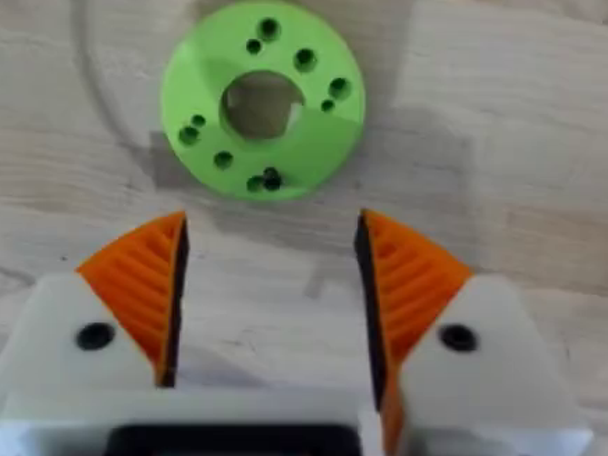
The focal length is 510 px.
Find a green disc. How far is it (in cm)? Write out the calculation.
Position in the image: (262, 36)
Edges: (191, 172), (333, 30)
Size in the image = √((333 - 191)² + (172 - 30)²) = 201 px
Real size ≈ 8.8 cm
Depth = focal length · real size / size in the image = 510 · 8.8 / 201 = 22.3 cm
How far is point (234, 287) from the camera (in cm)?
29.1
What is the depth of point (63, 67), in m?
0.23
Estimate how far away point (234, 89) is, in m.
0.24
